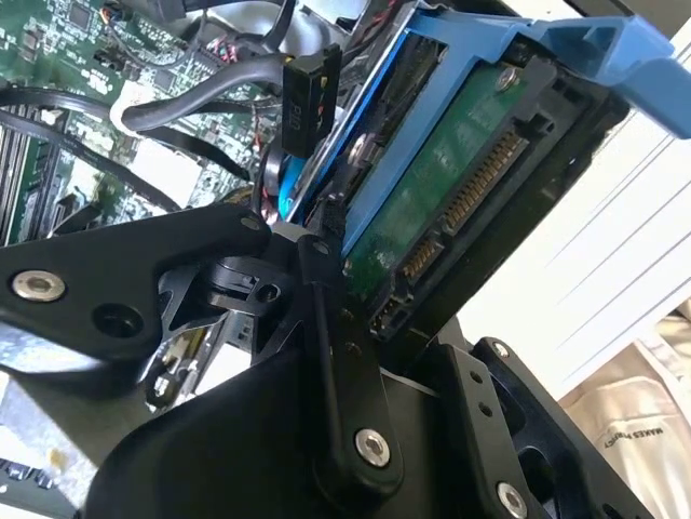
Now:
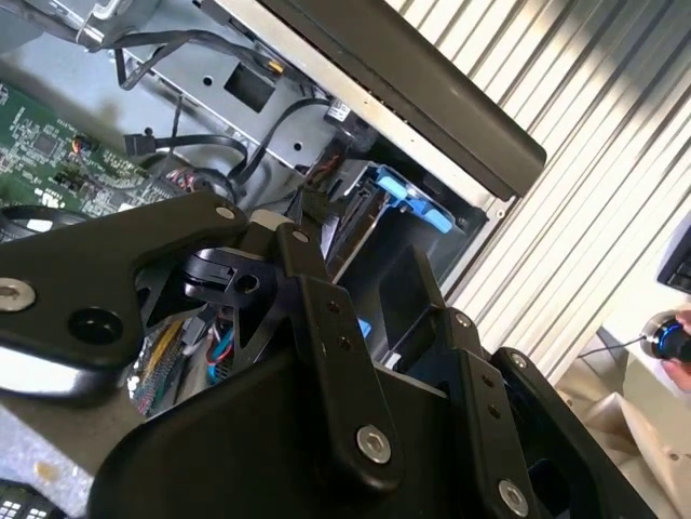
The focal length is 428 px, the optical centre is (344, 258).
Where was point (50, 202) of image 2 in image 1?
[98, 85]
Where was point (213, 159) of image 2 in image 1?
[259, 21]
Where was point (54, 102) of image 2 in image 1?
out of view
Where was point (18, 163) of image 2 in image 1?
[60, 41]
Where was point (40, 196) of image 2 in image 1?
[88, 78]
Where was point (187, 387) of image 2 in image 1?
hidden
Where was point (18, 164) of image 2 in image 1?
[60, 43]
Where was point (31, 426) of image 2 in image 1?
on the gripper
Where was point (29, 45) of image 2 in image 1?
out of view
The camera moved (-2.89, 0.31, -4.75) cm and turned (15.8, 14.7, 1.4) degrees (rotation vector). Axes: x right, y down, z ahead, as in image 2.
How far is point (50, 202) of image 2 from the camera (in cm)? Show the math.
In image 1: (98, 85)
Lens distortion: small
Without the rotation = (98, 85) rotated by (-15.8, -14.7, -1.4) degrees = (-53, 199)
Parallax in x = -53 - 50 = -103 px
Pixels from centre = -53 - 344 = -397 px
Depth = (focal length * move right - pixels from centre * move ahead) / parallax = (428 * (-2.89) - (-397) * (-4.75)) / (-103) = (-1236.92 - 1885.75) / (-103) = -3122.67 / (-103) = 30.3 cm
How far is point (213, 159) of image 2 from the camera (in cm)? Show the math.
In image 1: (259, 21)
Lens distortion: small
Without the rotation = (259, 21) rotated by (-15.8, -14.7, -1.4) degrees = (147, 149)
Parallax in x = 147 - 213 = -66 px
Pixels from centre = 147 - 344 = -197 px
Depth = (focal length * move right - pixels from centre * move ahead) / parallax = (428 * (-2.89) - (-197) * (-4.75)) / (-66) = (-1236.92 - 935.75) / (-66) = -2172.67 / (-66) = 32.9 cm
